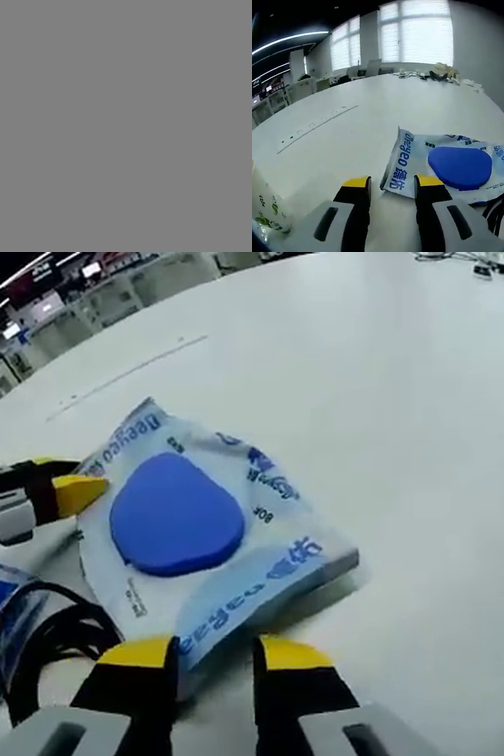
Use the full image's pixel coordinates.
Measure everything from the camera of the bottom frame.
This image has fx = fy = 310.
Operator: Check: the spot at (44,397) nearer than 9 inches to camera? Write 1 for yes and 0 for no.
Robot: 0
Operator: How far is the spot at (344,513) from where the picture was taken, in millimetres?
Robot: About 168 millimetres from the camera.
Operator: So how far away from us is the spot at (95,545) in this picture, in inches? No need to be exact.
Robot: Approximately 7 inches.
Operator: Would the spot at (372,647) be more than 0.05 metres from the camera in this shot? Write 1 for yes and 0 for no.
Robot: 1
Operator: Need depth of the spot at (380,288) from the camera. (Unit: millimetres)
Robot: Its depth is about 414 millimetres.
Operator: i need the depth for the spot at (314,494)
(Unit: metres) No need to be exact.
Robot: Approximately 0.18 metres.
